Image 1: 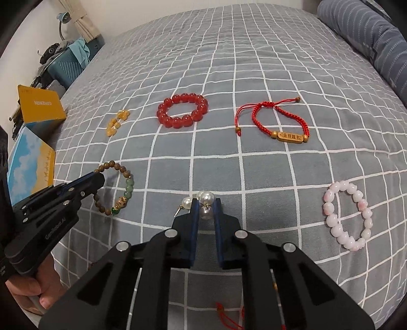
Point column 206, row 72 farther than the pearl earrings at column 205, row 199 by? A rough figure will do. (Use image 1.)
12 centimeters
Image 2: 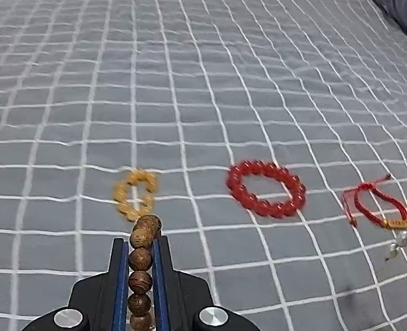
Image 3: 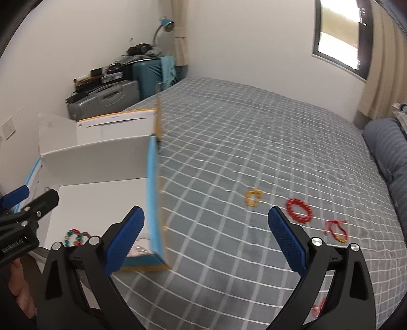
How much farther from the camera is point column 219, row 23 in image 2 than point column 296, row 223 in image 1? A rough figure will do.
51 centimeters
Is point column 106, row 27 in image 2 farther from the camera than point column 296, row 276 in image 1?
Yes
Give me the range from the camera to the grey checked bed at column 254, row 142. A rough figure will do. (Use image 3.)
55 centimeters
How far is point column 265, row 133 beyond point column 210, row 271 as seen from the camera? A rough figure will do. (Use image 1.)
5 centimeters
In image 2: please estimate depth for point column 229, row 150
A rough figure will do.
37 centimeters
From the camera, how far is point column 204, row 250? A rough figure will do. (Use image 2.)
27 centimeters
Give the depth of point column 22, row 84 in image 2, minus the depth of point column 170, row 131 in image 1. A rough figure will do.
21 centimeters
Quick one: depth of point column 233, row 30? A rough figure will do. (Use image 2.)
61 centimeters
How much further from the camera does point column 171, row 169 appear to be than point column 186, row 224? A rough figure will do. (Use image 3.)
12 centimeters
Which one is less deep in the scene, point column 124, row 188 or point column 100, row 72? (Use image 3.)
Point column 124, row 188
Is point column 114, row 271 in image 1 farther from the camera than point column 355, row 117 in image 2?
No
